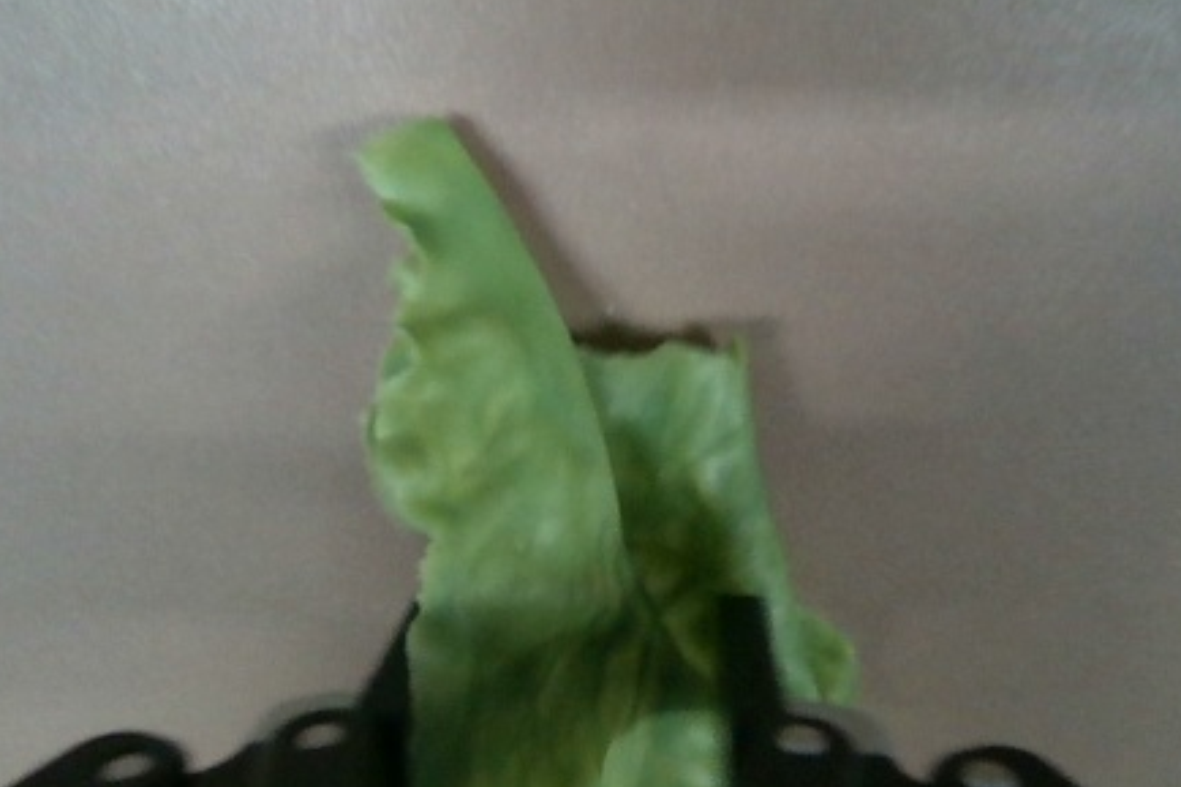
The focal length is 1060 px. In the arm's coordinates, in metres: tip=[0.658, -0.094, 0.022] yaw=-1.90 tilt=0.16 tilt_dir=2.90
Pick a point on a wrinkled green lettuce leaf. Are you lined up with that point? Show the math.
Wrinkled green lettuce leaf: pixel (551, 573)
Spot straight below the gripper: (587, 683)
Gap right in the image ≈ -0.003 m
Gap up in the image ≈ 0.027 m
Image right, in the arm's axes = (cos(yaw), sin(yaw)) = (cos(-1.90), sin(-1.90)) = (-0.323, -0.946)
Image up, in the arm's axes = (-sin(yaw), cos(yaw)) = (0.946, -0.323)
Move = gap right · image right + gap up · image up = -0.003 · (-0.323, -0.946) + 0.027 · (0.946, -0.323) = (0.027, -0.006) m
New position = tip + move = (0.658, -0.094) + (0.027, -0.006) = (0.685, -0.100) m
Length of the move = √(0.027² + (-0.006)²) = 0.028 m
Lined up (within 0.02 m)? 0.028 ≥ 0.02, so no
